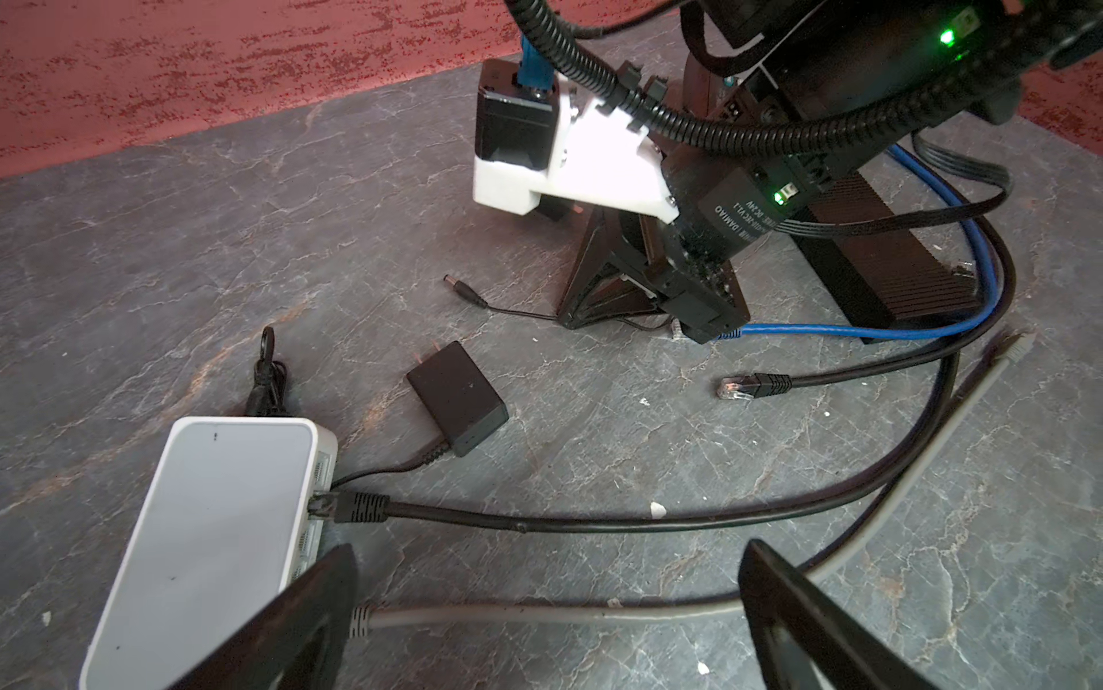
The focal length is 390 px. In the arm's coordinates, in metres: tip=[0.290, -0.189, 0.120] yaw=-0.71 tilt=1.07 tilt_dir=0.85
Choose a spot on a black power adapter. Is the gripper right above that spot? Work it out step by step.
Black power adapter: pixel (457, 394)
Where the gripper would land: (538, 598)
Error right in the picture ~ -0.045 m
Error up in the picture ~ 0.088 m
Picture right, in the arm's axes = (cos(yaw), sin(yaw)) = (cos(-0.71), sin(-0.71)) = (0.758, -0.652)
Picture up, in the arm's axes = (-sin(yaw), cos(yaw)) = (0.652, 0.758)
Move = error right * picture right + error up * picture up = -0.045 * (0.758, -0.652) + 0.088 * (0.652, 0.758) = (0.023, 0.096) m
New position = tip + move = (0.290, -0.189) + (0.023, 0.096) = (0.313, -0.093) m
Length of the move = sqrt(0.023**2 + 0.096**2) = 0.099 m
Lined up (within 0.02 m)? 0.099 >= 0.02, so no
